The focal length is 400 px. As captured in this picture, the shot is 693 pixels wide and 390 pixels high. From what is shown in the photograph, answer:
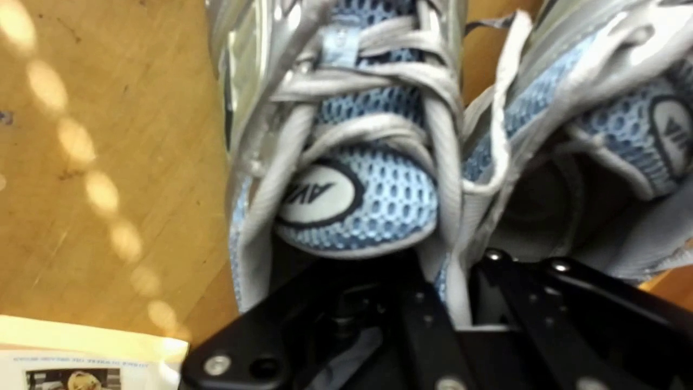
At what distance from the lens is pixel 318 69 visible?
3.71 inches

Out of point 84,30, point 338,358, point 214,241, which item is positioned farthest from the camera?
point 214,241

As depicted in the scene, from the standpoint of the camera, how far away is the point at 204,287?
0.250 meters

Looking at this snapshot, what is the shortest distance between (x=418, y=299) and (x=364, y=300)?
0.027m

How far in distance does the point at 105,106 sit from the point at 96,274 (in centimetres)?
10.1

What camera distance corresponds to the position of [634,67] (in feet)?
0.314

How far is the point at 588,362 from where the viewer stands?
0.074m

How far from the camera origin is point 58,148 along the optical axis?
0.643ft

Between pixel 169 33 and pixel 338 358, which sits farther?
pixel 169 33

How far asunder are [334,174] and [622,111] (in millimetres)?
76

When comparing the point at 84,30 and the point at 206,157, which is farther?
the point at 206,157

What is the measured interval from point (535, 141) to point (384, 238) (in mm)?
50

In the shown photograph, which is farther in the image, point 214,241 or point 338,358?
point 214,241

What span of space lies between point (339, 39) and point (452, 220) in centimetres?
5.3

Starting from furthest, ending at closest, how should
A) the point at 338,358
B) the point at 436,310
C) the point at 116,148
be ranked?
the point at 116,148 → the point at 338,358 → the point at 436,310

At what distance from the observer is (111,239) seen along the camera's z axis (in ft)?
0.732

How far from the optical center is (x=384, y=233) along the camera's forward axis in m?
0.097

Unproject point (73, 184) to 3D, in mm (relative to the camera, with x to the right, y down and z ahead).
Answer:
(-143, -6, 205)

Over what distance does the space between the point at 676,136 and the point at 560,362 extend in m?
0.072

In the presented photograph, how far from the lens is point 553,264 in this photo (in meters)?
0.121

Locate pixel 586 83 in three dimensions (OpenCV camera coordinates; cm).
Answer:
(5.8, -2.8, 9.8)

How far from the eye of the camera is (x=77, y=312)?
23.9 centimetres

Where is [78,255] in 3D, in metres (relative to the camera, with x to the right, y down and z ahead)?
(-0.152, 0.033, 0.223)
